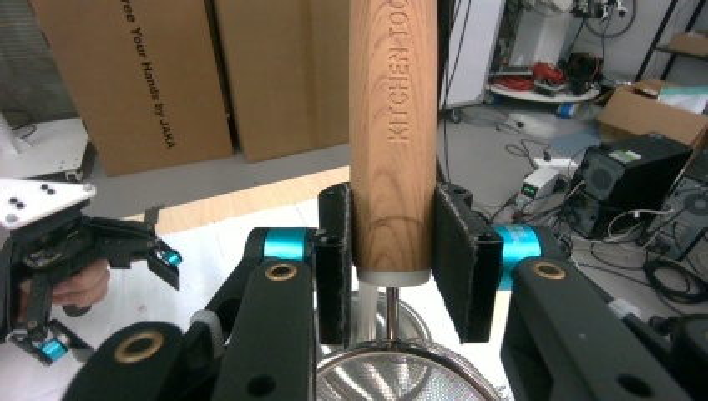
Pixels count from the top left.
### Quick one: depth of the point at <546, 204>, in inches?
It's about 62.1 in away.

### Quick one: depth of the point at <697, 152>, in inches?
It's about 54.8 in away.

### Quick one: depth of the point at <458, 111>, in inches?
It's about 98.9 in away.

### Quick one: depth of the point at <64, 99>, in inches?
It's about 87.1 in away.

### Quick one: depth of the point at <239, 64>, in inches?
It's about 67.1 in away.

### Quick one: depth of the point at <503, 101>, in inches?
It's about 105.0 in away.

